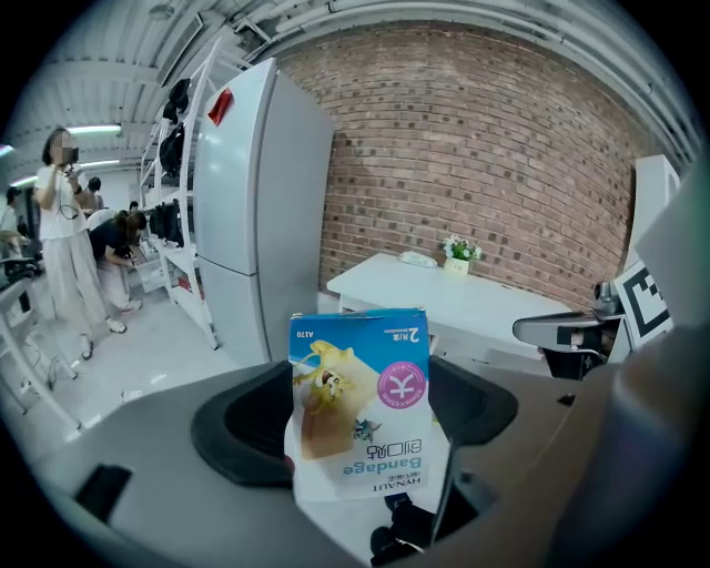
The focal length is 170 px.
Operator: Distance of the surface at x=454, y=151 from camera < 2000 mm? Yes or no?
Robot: yes
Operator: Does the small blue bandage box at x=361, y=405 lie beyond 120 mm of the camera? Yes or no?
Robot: no
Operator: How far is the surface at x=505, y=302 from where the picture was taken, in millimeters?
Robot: Somewhere near 541 mm.
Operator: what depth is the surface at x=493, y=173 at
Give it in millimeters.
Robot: About 636 mm from the camera.
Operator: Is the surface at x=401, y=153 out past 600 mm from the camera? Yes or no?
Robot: yes
